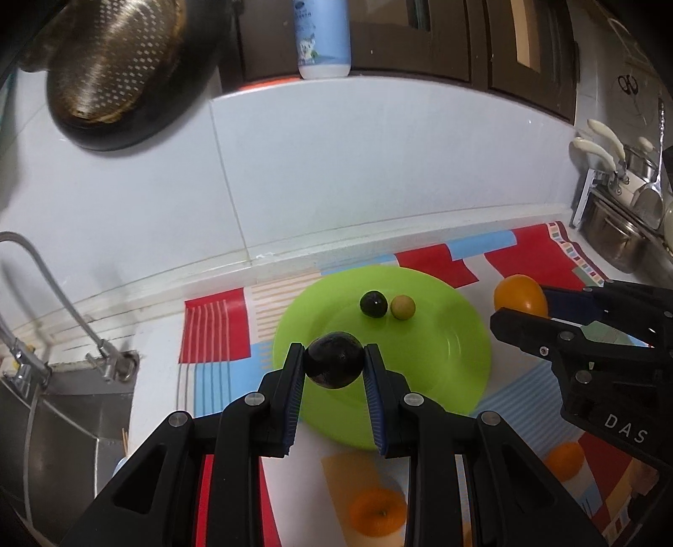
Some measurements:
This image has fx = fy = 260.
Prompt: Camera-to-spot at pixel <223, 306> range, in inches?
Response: I'd estimate 11.9 inches.

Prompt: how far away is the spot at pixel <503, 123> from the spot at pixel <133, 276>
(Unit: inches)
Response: My estimate is 22.5 inches.

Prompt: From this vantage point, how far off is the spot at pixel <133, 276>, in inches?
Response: Depth: 11.0 inches.

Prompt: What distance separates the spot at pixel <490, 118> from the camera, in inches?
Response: The camera is 10.0 inches from the spot at pixel <490, 118>.

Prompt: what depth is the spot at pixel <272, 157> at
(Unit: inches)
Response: The depth is 9.6 inches.

